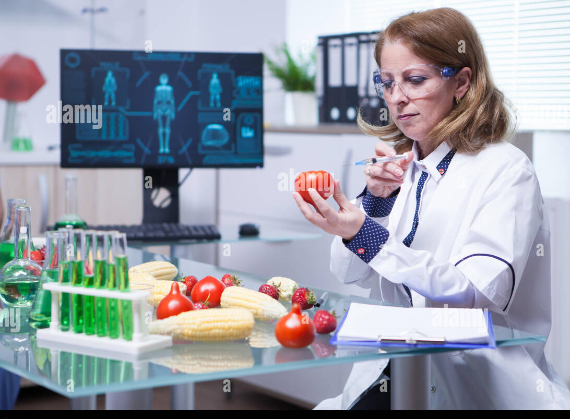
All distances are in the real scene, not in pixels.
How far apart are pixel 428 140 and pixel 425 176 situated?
0.08 metres

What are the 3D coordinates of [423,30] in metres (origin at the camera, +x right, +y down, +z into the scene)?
(0.30, -0.39, 1.69)

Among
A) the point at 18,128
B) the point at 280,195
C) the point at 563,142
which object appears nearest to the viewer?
the point at 563,142

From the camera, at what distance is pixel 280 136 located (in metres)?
3.31

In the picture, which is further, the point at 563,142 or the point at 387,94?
the point at 563,142

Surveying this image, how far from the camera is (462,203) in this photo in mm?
1653

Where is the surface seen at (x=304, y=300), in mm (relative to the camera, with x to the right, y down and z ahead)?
(36, 166, 1409)

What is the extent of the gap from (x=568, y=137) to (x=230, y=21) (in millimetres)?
1849

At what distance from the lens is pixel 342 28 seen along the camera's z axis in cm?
369

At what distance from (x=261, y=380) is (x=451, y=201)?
6.73ft

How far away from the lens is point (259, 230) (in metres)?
2.85

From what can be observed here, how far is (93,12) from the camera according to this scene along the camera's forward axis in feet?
14.2

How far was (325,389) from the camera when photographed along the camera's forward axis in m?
3.14

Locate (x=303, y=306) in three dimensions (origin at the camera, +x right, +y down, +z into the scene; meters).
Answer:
(0.03, 0.18, 1.41)

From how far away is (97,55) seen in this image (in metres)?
2.74

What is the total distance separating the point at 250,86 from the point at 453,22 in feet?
4.15

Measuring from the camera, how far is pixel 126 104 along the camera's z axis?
109 inches

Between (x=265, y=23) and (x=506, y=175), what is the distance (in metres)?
2.40

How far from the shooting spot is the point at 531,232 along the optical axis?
60.7 inches

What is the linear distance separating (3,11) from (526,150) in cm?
297
